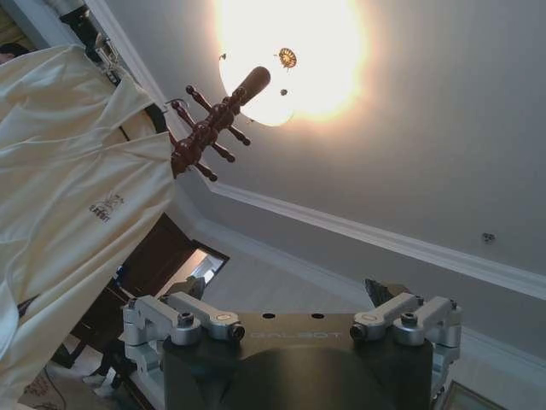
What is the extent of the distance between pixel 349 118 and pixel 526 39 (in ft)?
3.345

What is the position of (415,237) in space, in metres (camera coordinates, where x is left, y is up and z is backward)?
(-1.212, -0.249, -2.755)

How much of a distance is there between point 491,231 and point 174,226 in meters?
4.158

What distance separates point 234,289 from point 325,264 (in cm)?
131.4

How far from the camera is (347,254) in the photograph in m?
3.385

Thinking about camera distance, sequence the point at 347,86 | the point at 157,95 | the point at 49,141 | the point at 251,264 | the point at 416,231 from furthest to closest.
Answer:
the point at 251,264, the point at 157,95, the point at 416,231, the point at 347,86, the point at 49,141

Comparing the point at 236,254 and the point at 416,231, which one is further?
the point at 236,254

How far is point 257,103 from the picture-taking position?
2040mm

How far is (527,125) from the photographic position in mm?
1642

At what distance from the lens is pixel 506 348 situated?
287.6 cm

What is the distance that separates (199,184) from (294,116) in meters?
2.243

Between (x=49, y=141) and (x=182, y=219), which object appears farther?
(x=182, y=219)

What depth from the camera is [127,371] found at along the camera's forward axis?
3.221 m

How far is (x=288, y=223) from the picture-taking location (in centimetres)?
367.6

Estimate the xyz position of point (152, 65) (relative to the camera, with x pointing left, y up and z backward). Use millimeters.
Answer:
(1151, 1391, -3253)

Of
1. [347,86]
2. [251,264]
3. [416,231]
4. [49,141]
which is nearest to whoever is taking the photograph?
[49,141]

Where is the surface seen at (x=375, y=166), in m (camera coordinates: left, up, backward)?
(-0.781, 0.294, -2.449)

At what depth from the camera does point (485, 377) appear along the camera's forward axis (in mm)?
2823

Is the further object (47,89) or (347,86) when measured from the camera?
(347,86)

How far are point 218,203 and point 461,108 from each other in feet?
10.799

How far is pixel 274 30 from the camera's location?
209.1cm

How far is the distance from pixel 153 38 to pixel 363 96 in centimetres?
198.2

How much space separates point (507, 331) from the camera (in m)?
2.724
